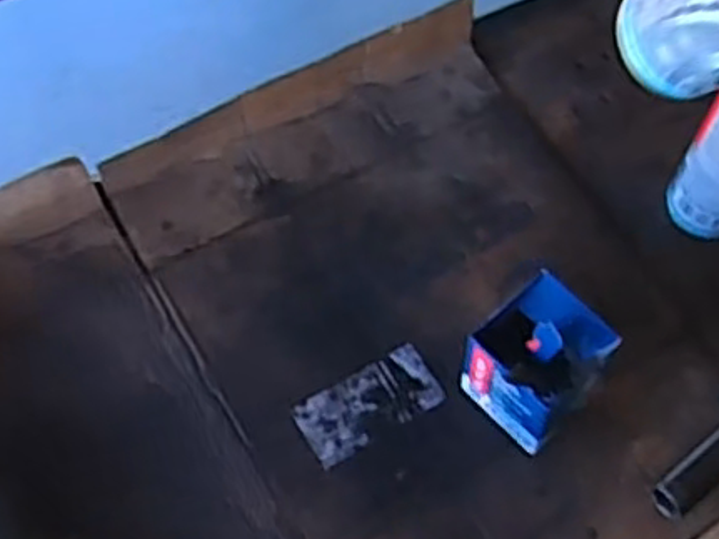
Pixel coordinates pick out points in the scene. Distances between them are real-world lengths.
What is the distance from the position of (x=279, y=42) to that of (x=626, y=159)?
1460 millimetres

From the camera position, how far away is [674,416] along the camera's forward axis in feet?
2.356

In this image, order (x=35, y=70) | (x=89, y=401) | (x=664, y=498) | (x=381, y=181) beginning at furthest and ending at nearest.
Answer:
1. (x=35, y=70)
2. (x=381, y=181)
3. (x=89, y=401)
4. (x=664, y=498)

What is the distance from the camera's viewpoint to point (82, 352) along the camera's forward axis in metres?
0.733

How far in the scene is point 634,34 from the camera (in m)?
0.462

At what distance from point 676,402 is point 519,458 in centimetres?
12.9

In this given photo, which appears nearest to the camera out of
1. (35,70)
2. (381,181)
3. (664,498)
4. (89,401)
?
(664,498)

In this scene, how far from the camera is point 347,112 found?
82.2 cm

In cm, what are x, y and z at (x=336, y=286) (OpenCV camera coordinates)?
(-1.6, 1.2, 76.3)

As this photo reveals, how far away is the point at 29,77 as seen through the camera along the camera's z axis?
6.239 feet

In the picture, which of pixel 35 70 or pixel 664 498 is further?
pixel 35 70

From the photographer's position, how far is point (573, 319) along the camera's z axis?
2.149 ft

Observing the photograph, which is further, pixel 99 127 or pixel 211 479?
pixel 99 127

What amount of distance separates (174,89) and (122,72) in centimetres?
10.5

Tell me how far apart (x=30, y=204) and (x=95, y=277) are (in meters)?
0.068

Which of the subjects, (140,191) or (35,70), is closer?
(140,191)

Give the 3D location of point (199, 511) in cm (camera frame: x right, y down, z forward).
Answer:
(-10.3, 15.9, 68.9)

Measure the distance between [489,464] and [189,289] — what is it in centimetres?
25.4

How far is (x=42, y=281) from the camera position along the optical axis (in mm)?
751

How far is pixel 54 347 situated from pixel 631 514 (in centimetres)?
41.7

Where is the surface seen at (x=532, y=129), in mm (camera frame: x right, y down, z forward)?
(147, -119, 829)

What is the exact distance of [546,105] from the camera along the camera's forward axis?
837 millimetres

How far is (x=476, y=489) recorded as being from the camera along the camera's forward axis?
2.276 feet
